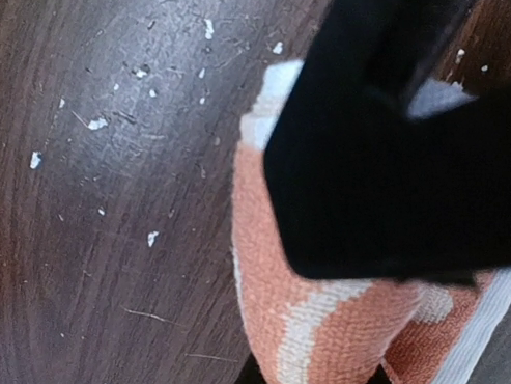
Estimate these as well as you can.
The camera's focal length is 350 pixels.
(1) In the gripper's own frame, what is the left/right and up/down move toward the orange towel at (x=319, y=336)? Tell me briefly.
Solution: Shift 0.0 cm to the right and 3.7 cm up.
